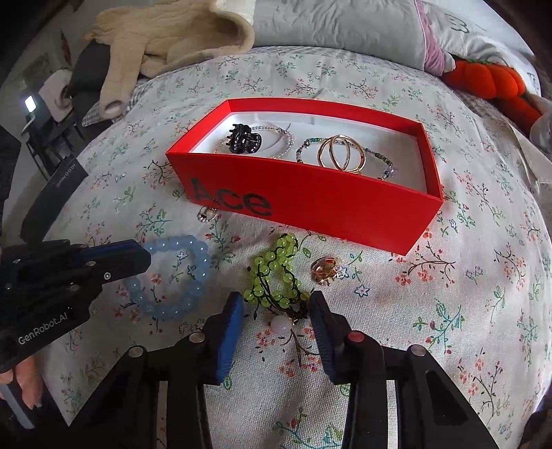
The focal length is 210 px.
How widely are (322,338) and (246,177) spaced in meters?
0.098

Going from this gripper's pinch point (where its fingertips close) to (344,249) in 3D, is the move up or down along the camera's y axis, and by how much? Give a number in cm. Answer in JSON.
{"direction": "up", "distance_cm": 3.2}

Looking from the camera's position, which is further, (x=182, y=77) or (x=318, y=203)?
(x=182, y=77)

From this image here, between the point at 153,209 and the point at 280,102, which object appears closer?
the point at 280,102

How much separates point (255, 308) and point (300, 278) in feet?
0.112

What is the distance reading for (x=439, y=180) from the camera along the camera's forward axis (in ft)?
0.285

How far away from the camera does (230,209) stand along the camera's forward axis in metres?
0.164

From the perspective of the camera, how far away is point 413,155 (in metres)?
0.119

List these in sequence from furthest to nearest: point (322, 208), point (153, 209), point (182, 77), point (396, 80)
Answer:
point (182, 77)
point (396, 80)
point (153, 209)
point (322, 208)

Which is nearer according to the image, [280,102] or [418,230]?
[418,230]

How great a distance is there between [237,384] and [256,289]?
0.057 m

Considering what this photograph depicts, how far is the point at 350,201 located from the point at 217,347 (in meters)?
0.095

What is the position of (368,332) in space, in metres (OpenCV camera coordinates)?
(0.054, 0.052, 0.109)

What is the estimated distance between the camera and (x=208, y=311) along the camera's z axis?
12.4 centimetres

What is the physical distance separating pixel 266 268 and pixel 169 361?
8.1 cm

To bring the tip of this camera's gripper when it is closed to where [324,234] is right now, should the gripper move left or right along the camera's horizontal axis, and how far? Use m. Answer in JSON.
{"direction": "right", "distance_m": 0.032}

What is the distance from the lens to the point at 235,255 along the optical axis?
0.466ft

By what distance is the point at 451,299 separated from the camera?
0.356ft

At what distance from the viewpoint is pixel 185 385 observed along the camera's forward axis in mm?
52

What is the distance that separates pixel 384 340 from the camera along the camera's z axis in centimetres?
10.5

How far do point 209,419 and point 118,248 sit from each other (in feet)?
0.400

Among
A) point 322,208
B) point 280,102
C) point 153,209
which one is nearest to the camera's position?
point 322,208

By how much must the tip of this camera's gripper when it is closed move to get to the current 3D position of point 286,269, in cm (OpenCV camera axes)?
(0.5, -2.0, 0.1)

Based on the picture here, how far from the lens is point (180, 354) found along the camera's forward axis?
6.6 cm

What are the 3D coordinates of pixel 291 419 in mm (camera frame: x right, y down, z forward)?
(7, 92, 82)

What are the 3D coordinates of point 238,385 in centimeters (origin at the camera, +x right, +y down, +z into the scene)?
(-2.1, 7.8, 9.7)

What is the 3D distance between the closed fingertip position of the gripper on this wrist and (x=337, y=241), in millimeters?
55
